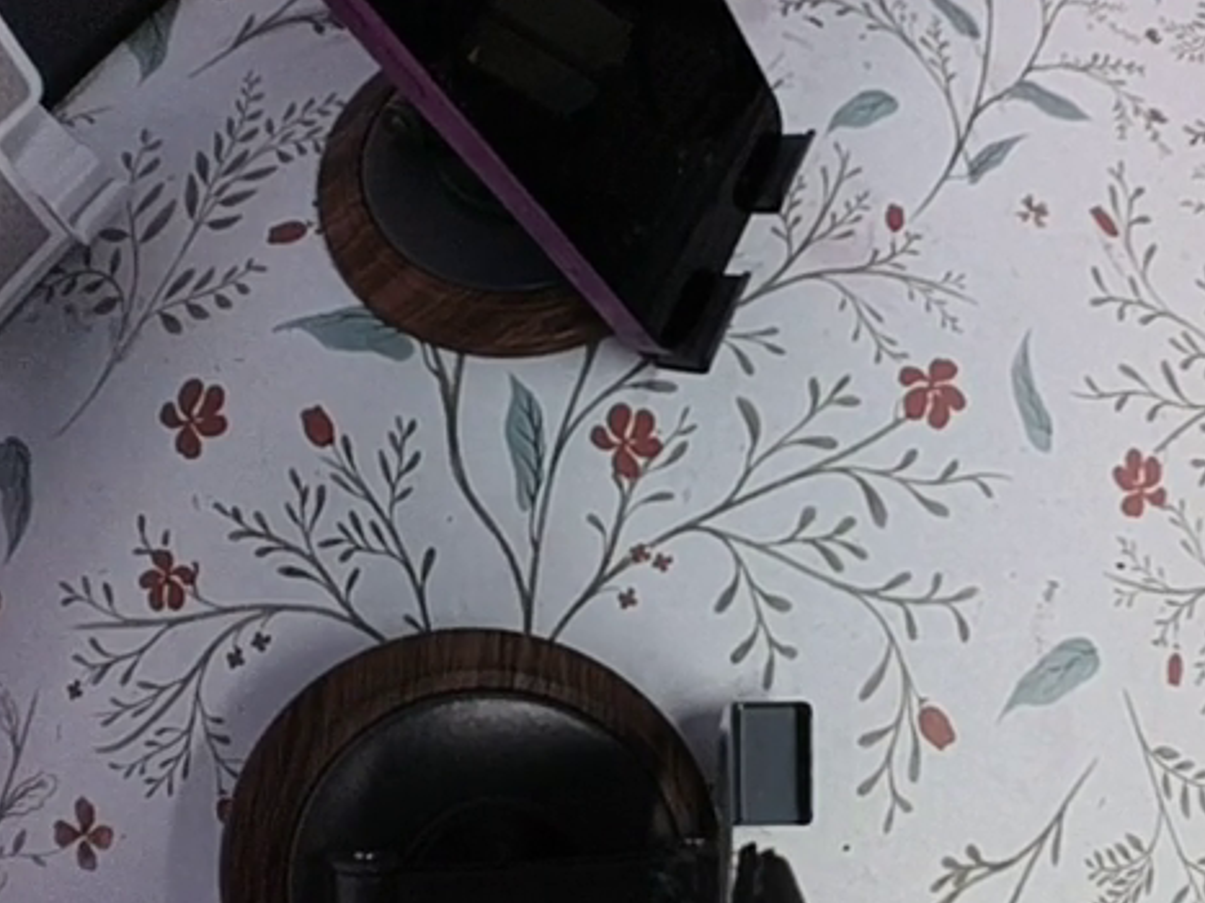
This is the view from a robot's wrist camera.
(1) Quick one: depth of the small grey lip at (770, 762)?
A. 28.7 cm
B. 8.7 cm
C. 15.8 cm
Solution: C
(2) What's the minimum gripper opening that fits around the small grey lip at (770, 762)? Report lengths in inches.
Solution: 0.7 in
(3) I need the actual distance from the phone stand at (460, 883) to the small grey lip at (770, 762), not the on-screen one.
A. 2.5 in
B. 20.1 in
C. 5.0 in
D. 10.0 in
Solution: A
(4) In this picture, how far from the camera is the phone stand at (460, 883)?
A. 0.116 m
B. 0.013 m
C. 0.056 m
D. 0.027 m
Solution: A
